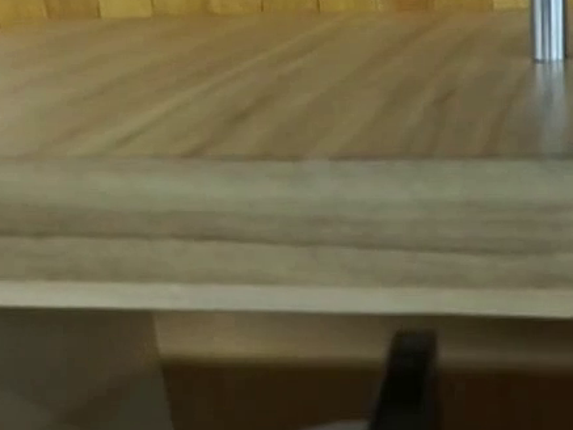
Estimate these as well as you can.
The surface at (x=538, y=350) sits 9.7 inches from the camera.
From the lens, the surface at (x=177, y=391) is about 11.4 inches away.
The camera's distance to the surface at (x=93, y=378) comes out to 10.4 inches.
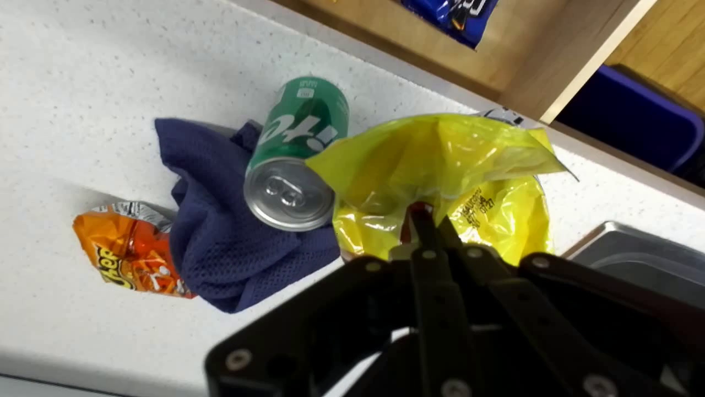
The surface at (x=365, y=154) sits 6.3 inches from the camera.
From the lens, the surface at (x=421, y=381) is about 3.0 inches away.
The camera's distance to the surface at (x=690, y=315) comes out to 3.8 inches.
